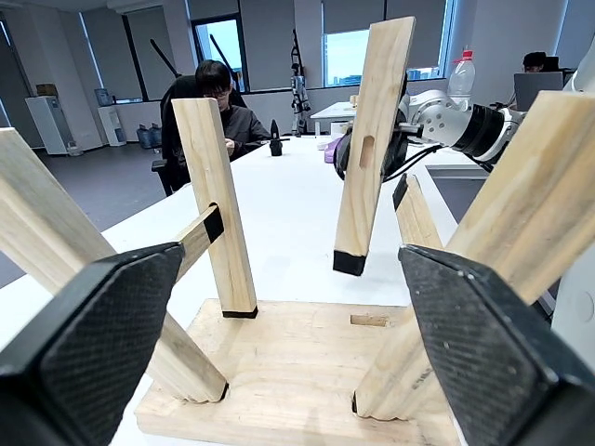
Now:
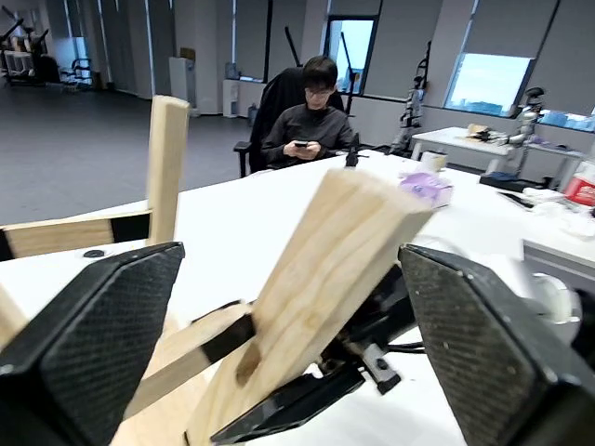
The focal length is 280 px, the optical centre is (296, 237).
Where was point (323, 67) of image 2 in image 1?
[214, 71]
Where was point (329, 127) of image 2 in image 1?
[239, 124]
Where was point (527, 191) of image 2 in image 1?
hidden
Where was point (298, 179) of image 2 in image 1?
[238, 173]
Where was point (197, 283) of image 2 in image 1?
[210, 267]
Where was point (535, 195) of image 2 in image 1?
hidden
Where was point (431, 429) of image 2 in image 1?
hidden
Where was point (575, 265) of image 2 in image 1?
[465, 172]
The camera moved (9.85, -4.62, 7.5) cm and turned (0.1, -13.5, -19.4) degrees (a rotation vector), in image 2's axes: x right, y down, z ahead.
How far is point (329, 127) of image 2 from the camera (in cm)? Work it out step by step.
In image 1: (239, 124)
Lens distortion: small
Corrected for the turn = (239, 124) rotated by (-0.1, 13.5, 19.4) degrees = (345, 124)
Parallax in x = 345 - 329 = 16 px
Pixels from centre = 345 - 296 = 49 px
Depth = (focal length * move right - pixels from centre * move ahead) / parallax = (280 * 9.85 - 49 * 7.5) / 16 = (2758 - 367.5) / 16 = 2390.5 / 16 = 149.4 cm
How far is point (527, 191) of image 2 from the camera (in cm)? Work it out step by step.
In image 1: hidden, so can't triangulate
Estimated depth ≈ 100.1 cm
